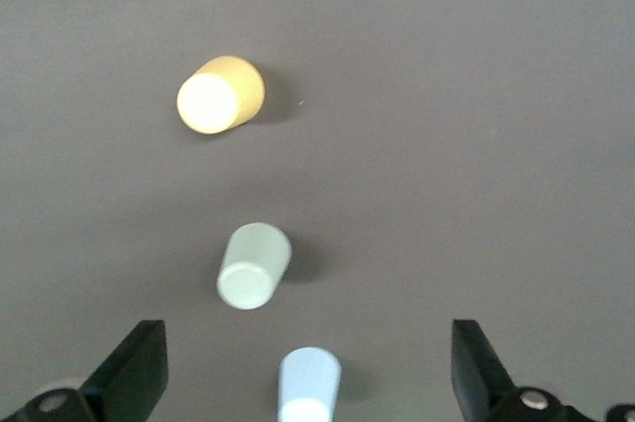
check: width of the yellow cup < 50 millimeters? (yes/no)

no

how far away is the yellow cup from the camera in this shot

450 millimeters

